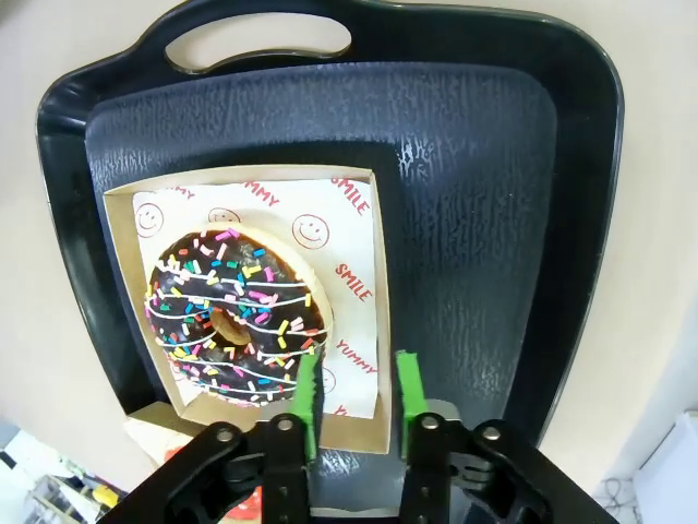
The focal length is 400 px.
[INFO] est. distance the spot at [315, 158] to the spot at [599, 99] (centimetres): 12
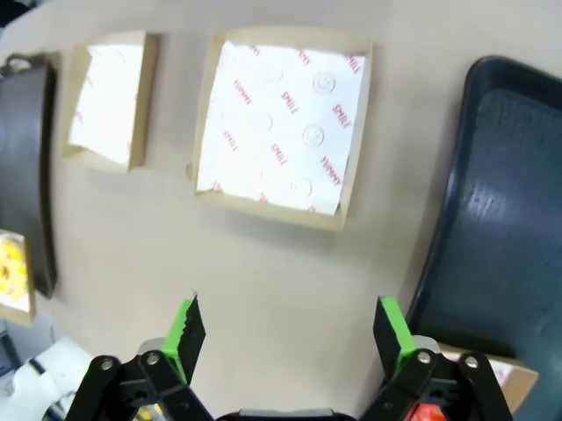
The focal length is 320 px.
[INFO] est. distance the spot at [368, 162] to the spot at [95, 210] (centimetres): 33
